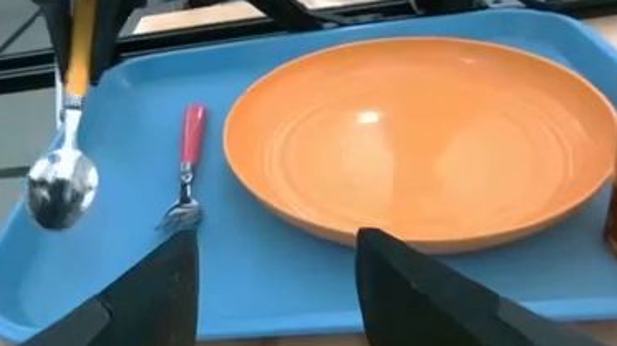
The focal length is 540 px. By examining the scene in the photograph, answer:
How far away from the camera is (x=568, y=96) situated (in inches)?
14.70

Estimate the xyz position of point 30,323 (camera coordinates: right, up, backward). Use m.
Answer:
(-0.156, -0.085, -0.284)

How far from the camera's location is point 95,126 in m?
0.452

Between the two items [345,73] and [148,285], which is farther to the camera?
[345,73]

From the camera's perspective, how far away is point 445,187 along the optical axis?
346 mm

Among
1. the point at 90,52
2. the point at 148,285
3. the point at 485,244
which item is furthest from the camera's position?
the point at 90,52

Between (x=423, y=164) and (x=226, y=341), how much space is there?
0.174 metres

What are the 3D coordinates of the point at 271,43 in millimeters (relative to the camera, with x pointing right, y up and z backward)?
(-36, 123, -509)

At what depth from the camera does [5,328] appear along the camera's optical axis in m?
0.259

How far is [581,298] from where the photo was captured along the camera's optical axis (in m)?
0.280

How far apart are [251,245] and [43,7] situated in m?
0.202

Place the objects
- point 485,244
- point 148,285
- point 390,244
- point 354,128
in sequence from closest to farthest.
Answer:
1. point 148,285
2. point 390,244
3. point 485,244
4. point 354,128

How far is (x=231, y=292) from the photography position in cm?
29.7

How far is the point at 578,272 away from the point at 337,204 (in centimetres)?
12.8

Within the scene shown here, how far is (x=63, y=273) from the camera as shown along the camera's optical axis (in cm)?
31.7

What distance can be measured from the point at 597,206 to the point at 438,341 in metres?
0.289

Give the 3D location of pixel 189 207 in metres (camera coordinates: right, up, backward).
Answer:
(-0.079, -0.023, -0.350)

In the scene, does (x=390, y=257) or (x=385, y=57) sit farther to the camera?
(x=385, y=57)

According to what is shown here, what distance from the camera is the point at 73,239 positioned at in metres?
0.342

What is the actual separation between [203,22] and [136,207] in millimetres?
332

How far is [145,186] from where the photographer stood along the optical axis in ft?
1.255

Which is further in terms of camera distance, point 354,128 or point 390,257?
point 354,128

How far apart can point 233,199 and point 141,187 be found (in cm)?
7.3
